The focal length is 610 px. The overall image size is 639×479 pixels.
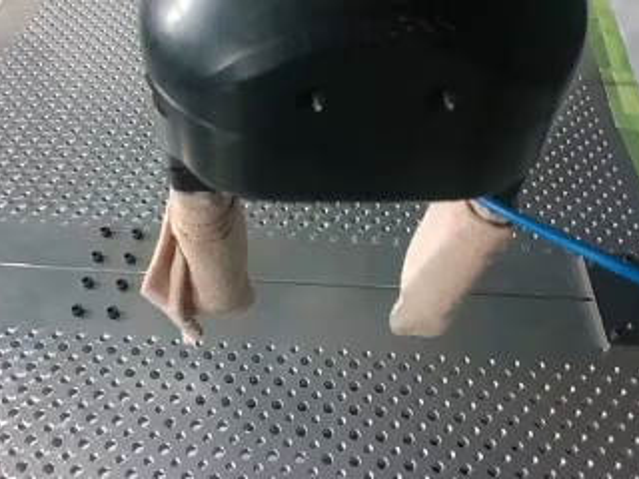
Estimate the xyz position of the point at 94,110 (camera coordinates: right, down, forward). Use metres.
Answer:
(-0.257, -0.148, 0.692)

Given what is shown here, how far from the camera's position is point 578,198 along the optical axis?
62.5 cm

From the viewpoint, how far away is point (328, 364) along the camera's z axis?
49.1cm

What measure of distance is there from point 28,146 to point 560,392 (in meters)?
0.57

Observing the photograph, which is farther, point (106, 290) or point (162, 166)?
point (162, 166)

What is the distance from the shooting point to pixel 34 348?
0.49 m

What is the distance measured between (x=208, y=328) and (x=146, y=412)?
85mm

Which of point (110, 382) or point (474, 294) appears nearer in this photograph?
point (110, 382)

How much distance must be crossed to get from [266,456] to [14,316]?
0.820ft

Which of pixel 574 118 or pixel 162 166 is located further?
pixel 574 118

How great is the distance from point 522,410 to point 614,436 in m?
0.07

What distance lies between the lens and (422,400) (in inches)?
18.65

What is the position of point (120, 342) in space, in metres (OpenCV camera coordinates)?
(-0.165, 0.085, 0.496)

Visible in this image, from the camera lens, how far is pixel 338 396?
47.3 centimetres

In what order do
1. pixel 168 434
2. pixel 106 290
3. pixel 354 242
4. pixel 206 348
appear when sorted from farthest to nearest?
pixel 354 242 > pixel 106 290 > pixel 206 348 > pixel 168 434

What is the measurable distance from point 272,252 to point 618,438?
0.32 metres

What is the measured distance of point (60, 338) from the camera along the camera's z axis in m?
0.50

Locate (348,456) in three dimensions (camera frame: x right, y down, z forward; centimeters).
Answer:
(2.1, 15.9, 44.2)

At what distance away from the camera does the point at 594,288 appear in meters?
0.55

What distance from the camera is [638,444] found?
458mm

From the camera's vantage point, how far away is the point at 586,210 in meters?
0.61

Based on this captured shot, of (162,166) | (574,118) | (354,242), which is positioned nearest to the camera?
(354,242)

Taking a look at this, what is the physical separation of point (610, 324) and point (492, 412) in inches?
5.44
